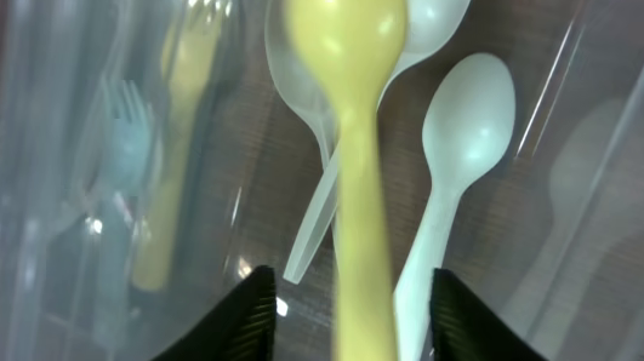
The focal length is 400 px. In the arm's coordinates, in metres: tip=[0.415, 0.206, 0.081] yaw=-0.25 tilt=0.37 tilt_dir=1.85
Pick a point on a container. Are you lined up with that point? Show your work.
Container: pixel (605, 13)
Spot straight below the gripper: (391, 198)
Error right in the picture ≈ 0.082 m
Error up in the picture ≈ 0.078 m
Picture right, in the arm's axes = (cos(yaw), sin(yaw)) = (cos(-0.25), sin(-0.25)) = (0.969, -0.247)
Picture up, in the arm's axes = (-sin(yaw), cos(yaw)) = (0.247, 0.969)
Move = error right × picture right + error up × picture up = 0.082 × (0.969, -0.247) + 0.078 × (0.247, 0.969) = (0.099, 0.055) m
New position = tip + move = (0.415, 0.206) + (0.099, 0.055) = (0.514, 0.261) m
Length of the move = √(0.099² + 0.055²) = 0.113 m
Lined up (within 0.02 m)? 0.113 ≥ 0.02, so no
